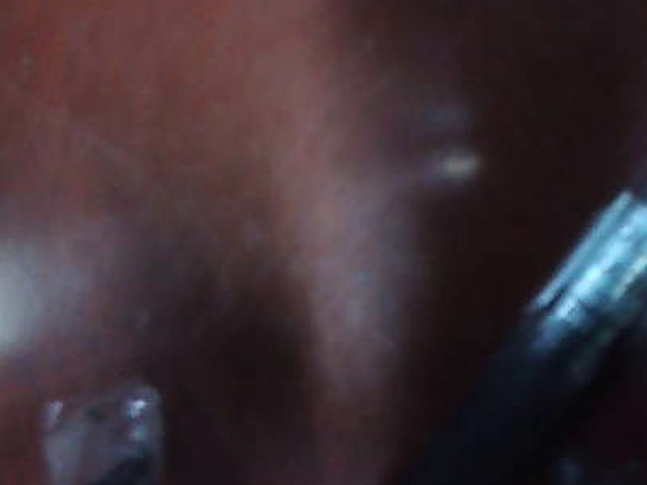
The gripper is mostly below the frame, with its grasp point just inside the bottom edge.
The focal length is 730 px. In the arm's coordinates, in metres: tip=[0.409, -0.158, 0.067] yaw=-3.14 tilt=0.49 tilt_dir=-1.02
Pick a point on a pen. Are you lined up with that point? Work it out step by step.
Pen: pixel (620, 252)
Where the gripper would land: (385, 438)
Error right in the image ≈ 0.031 m
Error up in the image ≈ 0.031 m
Image right, in the arm's axes = (cos(yaw), sin(yaw)) = (cos(-3.14), sin(-3.14)) = (-1.000, -0.002)
Image up, in the arm's axes = (-sin(yaw), cos(yaw)) = (0.002, -1.000)
Move = error right × image right + error up × image up = 0.031 × (-1.000, -0.002) + 0.031 × (0.002, -1.000) = (-0.031, -0.031) m
Target = tip + move = (0.409, -0.158) + (-0.031, -0.031) = (0.378, -0.189) m
Length of the move = √((-0.031)² + (-0.031)²) = 0.044 m
Lined up (within 0.02 m)? 0.044 ≥ 0.02, so no
